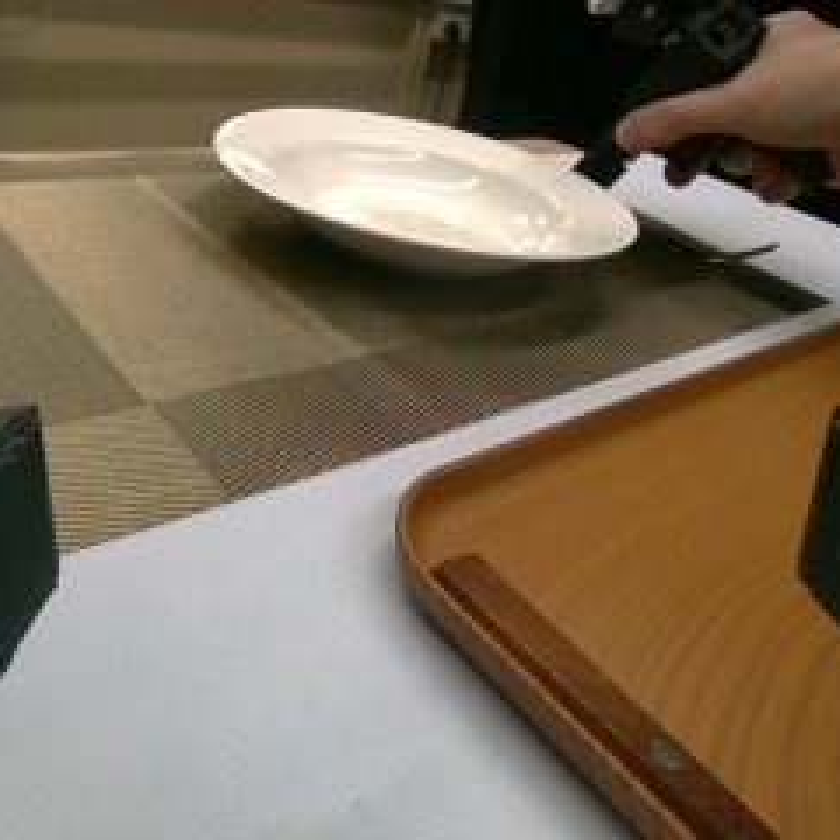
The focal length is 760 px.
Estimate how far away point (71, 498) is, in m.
0.20
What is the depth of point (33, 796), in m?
0.14
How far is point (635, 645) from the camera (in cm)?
18.7
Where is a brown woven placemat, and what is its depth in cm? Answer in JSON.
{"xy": [131, 299], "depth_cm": 29.5}
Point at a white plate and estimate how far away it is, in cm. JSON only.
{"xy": [428, 187], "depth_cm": 44.7}
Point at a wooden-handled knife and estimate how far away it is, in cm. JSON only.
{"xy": [603, 698], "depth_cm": 15.7}
